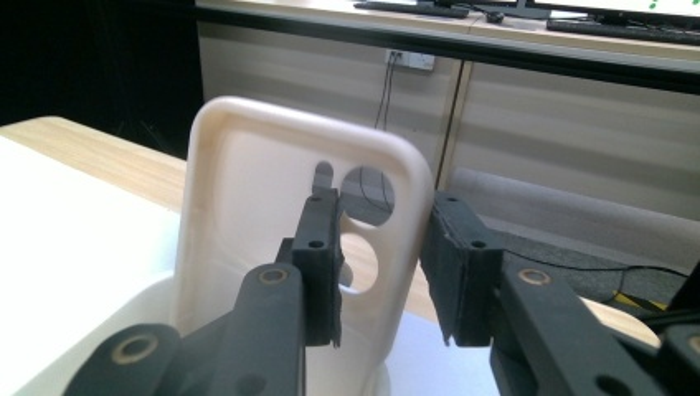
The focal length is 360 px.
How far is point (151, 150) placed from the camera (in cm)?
47.1

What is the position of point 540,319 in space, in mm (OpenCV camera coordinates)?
(31, 20, 57)

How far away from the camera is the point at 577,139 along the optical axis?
1139 mm

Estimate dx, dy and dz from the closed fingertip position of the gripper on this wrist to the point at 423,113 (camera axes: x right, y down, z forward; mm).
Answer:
(260, -312, 1191)

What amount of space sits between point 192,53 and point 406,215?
132.1 cm

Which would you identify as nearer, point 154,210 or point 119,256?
point 119,256

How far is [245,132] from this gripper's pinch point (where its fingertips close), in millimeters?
51

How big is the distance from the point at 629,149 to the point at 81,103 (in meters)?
1.910

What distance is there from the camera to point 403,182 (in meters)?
0.088

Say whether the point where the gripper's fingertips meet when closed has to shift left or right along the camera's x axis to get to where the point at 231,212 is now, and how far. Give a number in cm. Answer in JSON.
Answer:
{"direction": "left", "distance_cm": 5.0}

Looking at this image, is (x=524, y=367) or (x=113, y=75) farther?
(x=113, y=75)

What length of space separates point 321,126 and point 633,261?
1621mm

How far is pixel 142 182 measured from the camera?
404mm

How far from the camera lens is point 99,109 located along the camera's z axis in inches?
55.62

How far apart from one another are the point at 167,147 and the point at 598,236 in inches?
67.97

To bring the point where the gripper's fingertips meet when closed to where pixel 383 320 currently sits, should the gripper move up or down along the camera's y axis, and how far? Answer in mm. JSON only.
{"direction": "down", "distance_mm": 25}

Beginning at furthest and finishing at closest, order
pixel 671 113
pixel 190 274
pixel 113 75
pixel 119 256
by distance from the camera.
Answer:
pixel 113 75 > pixel 671 113 > pixel 119 256 > pixel 190 274

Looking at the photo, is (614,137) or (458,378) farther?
(614,137)

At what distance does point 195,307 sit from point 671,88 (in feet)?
3.032

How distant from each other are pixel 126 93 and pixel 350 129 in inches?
62.10

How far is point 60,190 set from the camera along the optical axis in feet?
1.139

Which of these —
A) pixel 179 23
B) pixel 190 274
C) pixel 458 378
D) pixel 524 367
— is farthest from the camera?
pixel 179 23

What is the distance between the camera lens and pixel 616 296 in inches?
47.64

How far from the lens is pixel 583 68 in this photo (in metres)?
0.740

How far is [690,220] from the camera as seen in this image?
111.8 cm

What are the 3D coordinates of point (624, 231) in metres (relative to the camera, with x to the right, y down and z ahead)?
(0.979, 0.124, 1.265)

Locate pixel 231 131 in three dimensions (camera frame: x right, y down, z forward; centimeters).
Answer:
(-3.9, -2.2, 11.9)
